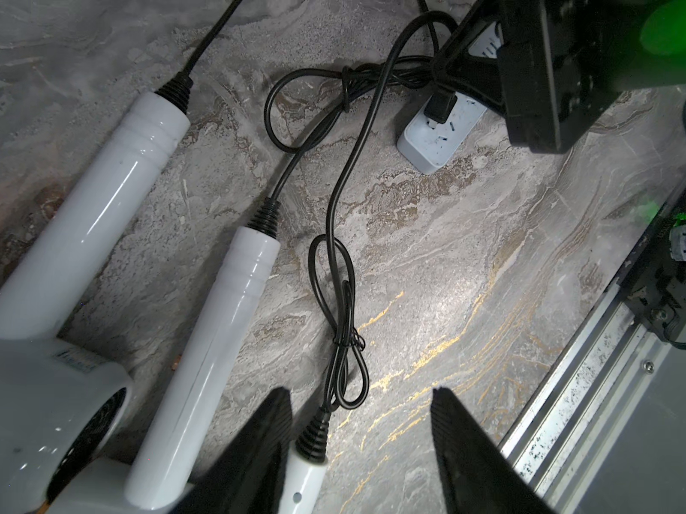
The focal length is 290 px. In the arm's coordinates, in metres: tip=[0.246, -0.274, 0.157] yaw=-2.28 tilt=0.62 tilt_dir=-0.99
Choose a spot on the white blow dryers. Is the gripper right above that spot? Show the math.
White blow dryers: pixel (212, 355)
Spot straight below the gripper: (330, 331)
Gap right in the picture: about -0.079 m
Gap up in the picture: about -0.006 m
Picture right, in the arm's axes = (cos(yaw), sin(yaw)) = (cos(-2.28), sin(-2.28)) = (-0.651, -0.759)
Picture up, in the arm's axes = (-sin(yaw), cos(yaw)) = (0.759, -0.651)
Move = gap right * picture right + gap up * picture up = -0.079 * (-0.651, -0.759) + (-0.006) * (0.759, -0.651) = (0.047, 0.064) m
New position = tip + move = (0.246, -0.274) + (0.047, 0.064) = (0.293, -0.210) m
Length of the move = sqrt(0.047^2 + 0.064^2) = 0.079 m
Lined up (within 0.02 m)? 0.079 >= 0.02, so no
